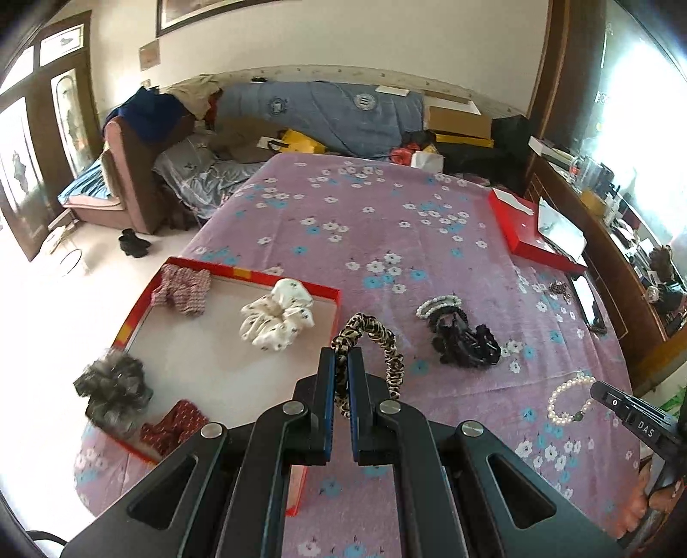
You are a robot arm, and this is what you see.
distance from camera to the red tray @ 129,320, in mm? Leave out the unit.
262
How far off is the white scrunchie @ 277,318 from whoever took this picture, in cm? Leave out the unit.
29.2
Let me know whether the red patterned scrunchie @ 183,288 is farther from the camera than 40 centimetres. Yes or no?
no
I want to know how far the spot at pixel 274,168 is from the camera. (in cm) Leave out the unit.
60.4
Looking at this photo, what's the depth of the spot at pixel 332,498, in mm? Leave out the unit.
196
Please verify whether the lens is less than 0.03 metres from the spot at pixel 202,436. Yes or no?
no
